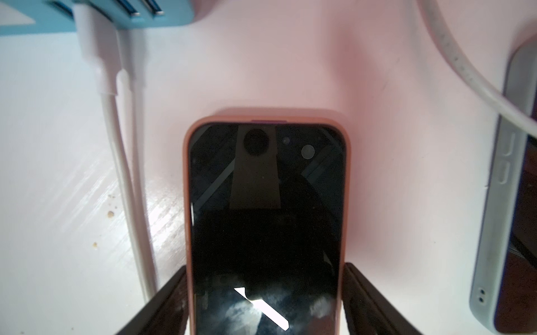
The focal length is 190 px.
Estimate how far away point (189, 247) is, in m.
0.082
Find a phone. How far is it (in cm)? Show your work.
Position in the image: (267, 168)
Edges: (185, 225), (345, 225)
Apparent size = 345 - 185 = 160 px
Actual size ≈ 7.3 cm
Depth = focal length · actual size / apparent size = 190 · 7.3 / 160 = 8.7 cm
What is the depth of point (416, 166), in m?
0.099
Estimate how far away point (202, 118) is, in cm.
8.6
